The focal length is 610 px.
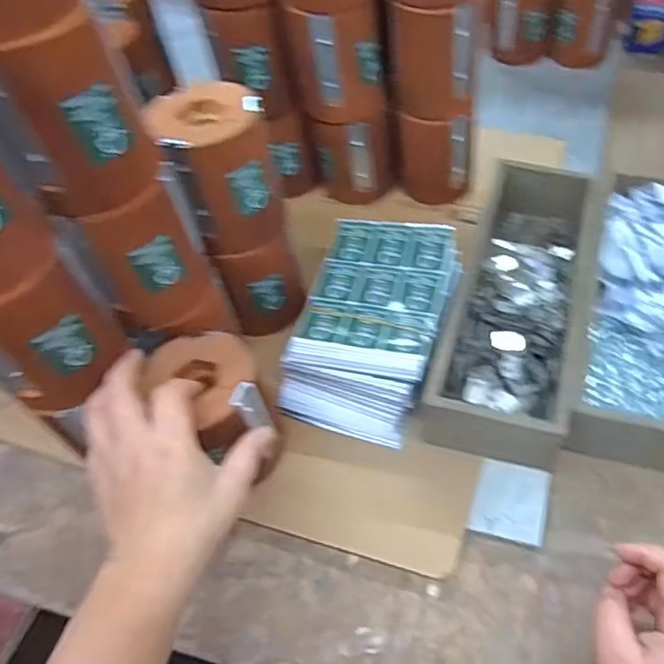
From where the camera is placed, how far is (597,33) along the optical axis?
0.711 metres

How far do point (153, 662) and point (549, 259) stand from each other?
44.2 cm

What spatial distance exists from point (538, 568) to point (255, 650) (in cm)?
19.9

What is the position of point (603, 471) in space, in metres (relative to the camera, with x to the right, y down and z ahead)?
(0.210, 0.108, 0.444)

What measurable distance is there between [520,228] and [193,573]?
16.83 inches

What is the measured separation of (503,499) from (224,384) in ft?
0.709

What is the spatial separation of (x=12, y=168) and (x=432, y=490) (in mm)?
337

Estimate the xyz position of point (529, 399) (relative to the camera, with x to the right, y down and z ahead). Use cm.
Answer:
(15.0, 5.1, 44.1)

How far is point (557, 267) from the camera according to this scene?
54.3cm

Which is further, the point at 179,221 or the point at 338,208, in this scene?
the point at 338,208

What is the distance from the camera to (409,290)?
0.493m

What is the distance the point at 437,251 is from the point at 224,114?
196mm

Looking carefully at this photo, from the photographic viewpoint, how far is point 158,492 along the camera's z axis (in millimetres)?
351

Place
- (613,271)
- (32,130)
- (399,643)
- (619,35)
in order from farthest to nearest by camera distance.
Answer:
1. (619,35)
2. (613,271)
3. (399,643)
4. (32,130)

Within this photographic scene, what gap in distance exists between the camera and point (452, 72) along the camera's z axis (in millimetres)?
522

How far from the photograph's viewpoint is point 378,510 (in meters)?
0.456

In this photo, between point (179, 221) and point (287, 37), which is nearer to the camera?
point (179, 221)

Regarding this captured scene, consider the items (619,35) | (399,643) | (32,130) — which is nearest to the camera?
(32,130)

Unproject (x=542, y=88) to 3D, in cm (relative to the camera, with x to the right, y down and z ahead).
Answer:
(28.4, -32.8, 78.2)

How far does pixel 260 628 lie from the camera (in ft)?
1.387

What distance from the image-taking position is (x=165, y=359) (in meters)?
0.428

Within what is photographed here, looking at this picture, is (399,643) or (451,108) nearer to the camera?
(399,643)

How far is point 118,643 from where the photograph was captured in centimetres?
31.5
